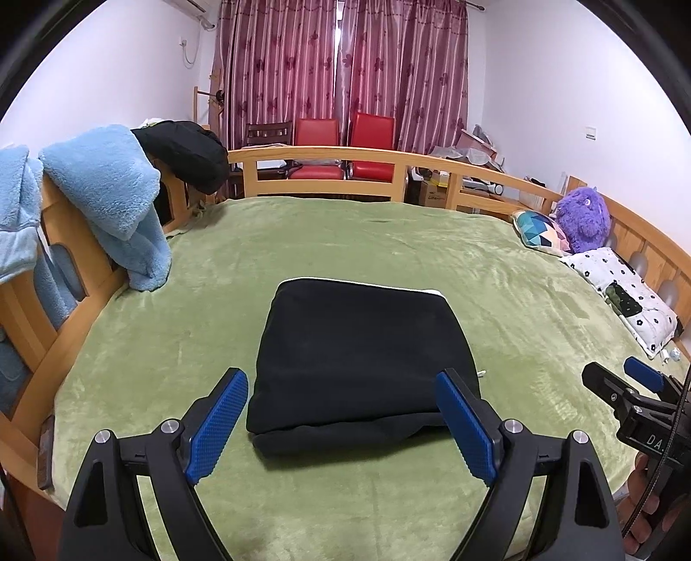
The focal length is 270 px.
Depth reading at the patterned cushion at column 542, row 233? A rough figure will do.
94 centimeters
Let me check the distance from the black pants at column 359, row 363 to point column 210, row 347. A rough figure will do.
27 centimeters
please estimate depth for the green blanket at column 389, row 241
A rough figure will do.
83 centimeters
